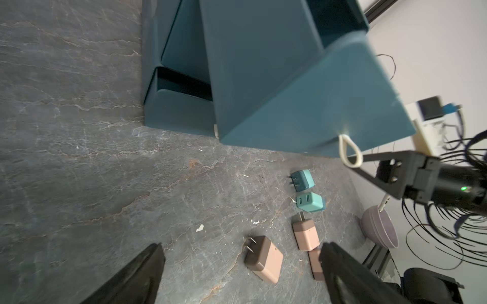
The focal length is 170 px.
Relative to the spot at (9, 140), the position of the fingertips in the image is lower.
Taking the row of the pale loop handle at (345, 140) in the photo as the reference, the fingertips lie below it.
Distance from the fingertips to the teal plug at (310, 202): 28.5 cm.
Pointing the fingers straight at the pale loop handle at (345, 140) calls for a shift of 7.4 cm to the right and 4.1 cm up.
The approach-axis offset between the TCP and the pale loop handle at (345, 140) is 4.9 cm.
